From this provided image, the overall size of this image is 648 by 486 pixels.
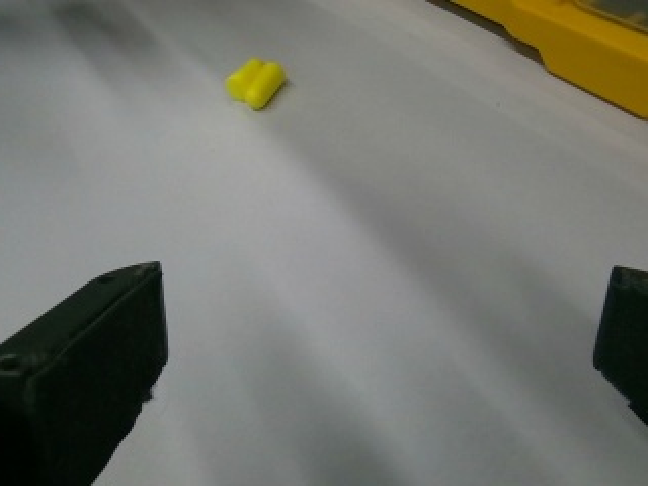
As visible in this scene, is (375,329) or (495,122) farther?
(495,122)

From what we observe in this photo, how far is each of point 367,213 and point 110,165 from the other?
0.125m

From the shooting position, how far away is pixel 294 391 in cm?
13.4

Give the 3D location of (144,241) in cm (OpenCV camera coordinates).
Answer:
(-7.1, 0.0, 17.7)

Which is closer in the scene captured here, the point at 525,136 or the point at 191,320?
the point at 191,320

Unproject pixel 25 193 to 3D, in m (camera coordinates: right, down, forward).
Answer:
(-0.137, -0.023, 0.204)

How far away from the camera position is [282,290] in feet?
0.510

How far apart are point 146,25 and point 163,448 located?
10.35 inches

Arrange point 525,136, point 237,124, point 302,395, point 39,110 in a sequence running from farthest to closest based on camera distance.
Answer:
point 39,110, point 237,124, point 525,136, point 302,395

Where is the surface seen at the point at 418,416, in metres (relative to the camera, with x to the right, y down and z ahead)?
(0.027, 0.049, 0.125)

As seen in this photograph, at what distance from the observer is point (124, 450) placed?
13.0 centimetres

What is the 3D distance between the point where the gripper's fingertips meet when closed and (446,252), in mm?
54

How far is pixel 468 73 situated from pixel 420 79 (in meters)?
0.024

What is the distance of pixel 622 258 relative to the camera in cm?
14.4

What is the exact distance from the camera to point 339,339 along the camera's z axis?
0.465 feet

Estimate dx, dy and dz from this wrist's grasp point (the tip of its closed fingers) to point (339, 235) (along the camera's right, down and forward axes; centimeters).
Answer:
(-0.6, -0.9, 5.4)

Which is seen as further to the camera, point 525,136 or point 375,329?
point 525,136

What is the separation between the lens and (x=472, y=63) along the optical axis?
0.216 m

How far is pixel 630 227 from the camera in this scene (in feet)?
0.494

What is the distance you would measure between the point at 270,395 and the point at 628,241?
130mm

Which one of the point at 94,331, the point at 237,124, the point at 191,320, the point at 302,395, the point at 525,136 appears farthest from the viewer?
the point at 237,124

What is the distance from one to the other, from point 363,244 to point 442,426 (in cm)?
6.8

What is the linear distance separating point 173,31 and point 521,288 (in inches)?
10.01

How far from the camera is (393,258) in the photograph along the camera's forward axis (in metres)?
0.157

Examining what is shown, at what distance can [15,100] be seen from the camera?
0.252 meters

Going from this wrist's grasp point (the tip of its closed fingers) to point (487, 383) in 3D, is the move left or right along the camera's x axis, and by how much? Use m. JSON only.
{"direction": "right", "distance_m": 0.036}

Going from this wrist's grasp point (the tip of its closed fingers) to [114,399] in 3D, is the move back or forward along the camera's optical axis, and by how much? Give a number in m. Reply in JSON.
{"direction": "back", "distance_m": 0.046}
